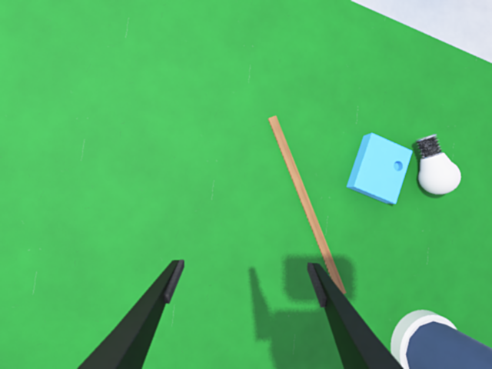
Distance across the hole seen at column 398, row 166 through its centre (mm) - 13 mm
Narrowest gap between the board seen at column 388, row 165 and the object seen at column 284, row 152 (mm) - 55 mm
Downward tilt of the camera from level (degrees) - 80°
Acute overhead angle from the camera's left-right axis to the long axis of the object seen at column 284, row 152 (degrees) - 68°
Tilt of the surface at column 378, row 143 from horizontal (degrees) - 0°
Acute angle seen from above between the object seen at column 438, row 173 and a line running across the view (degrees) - 70°
